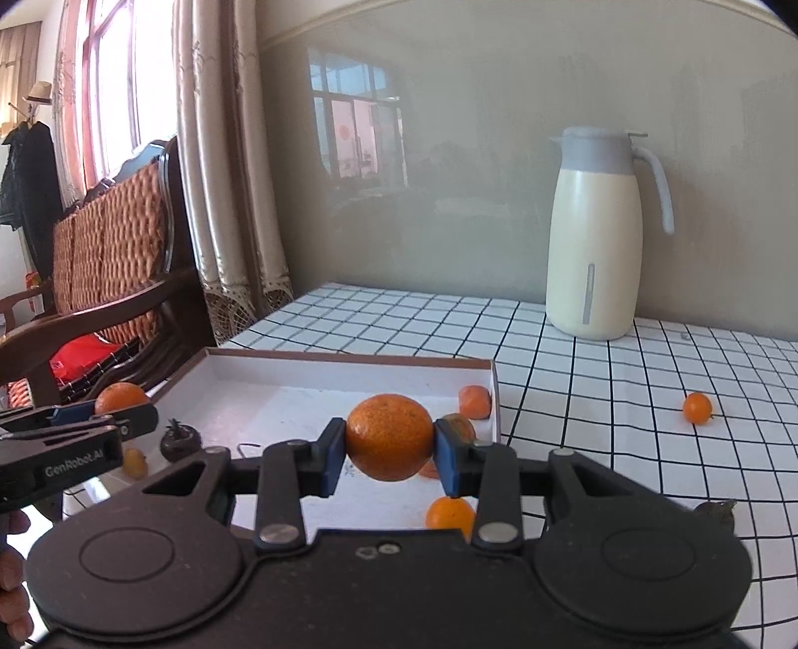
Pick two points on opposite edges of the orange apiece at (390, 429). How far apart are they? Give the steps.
Real span ≈ 3.3 cm
Opposite edges: (390, 393), (390, 482)
Span in pixels = 482 - 393 = 89 px
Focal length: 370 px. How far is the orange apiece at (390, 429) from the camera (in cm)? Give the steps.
Distance from the camera = focal length × real span / span in pixels = 370 × 3.3 / 89 = 13.7 cm
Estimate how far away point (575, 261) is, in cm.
40.8
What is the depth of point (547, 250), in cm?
53.0
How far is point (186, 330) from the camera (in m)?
0.774
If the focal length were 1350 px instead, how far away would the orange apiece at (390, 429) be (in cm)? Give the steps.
Distance from the camera = focal length × real span / span in pixels = 1350 × 3.3 / 89 = 50.1 cm
